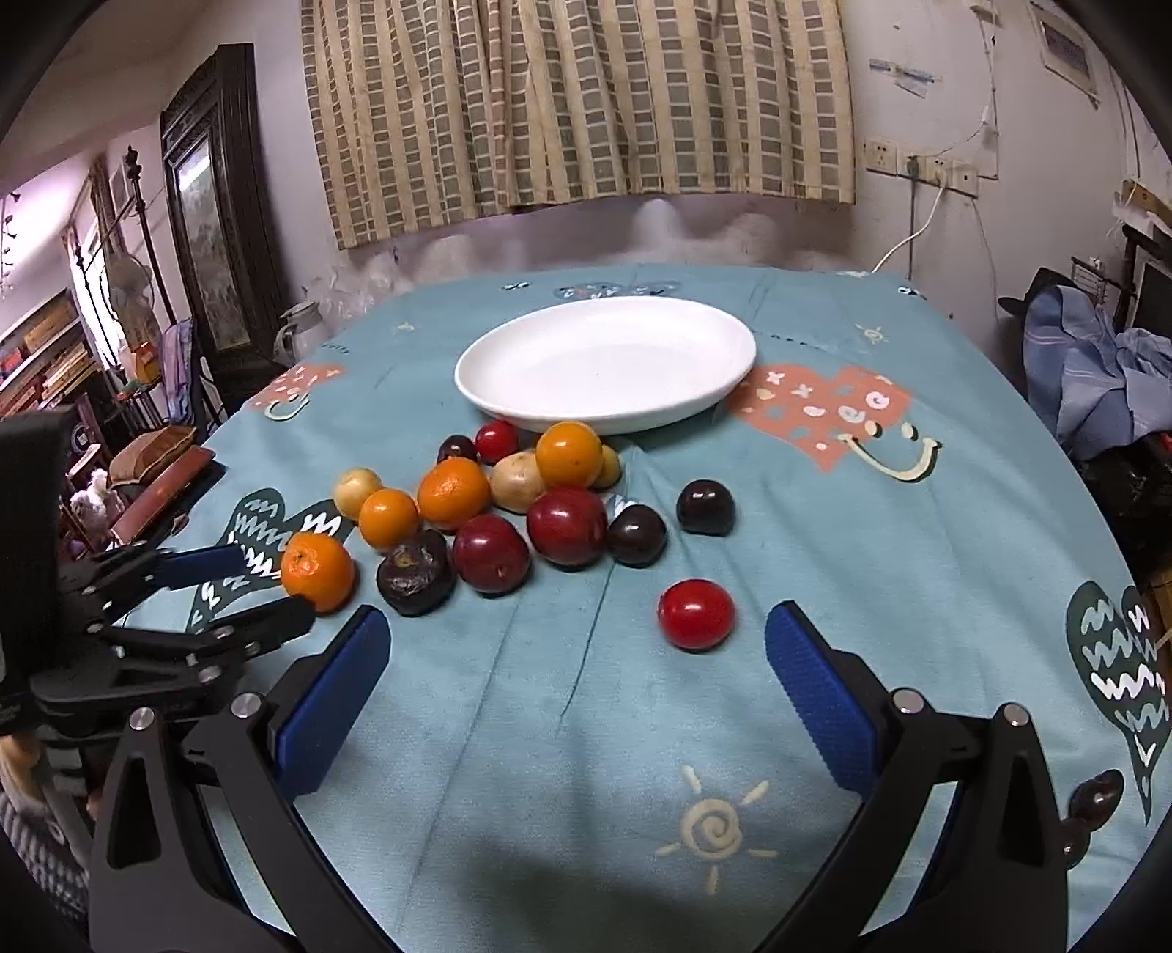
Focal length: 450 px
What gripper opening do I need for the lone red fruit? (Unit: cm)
3.2 centimetres
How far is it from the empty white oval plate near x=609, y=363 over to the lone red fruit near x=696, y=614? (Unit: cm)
27.6 centimetres
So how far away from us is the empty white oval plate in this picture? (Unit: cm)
40.0 centimetres
